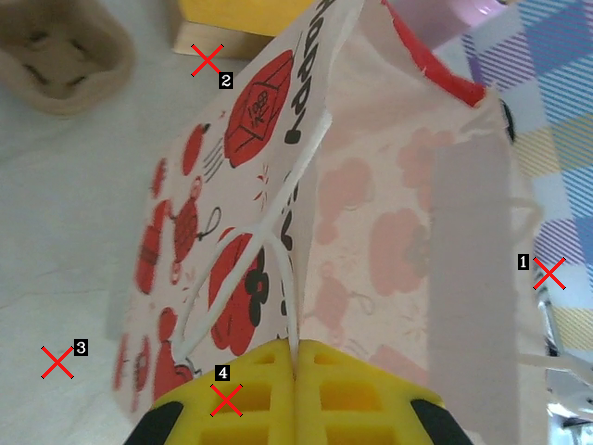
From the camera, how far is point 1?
714 mm
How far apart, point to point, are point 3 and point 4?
326 mm
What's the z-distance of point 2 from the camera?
418 mm
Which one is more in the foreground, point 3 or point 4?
point 4
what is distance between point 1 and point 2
736 mm
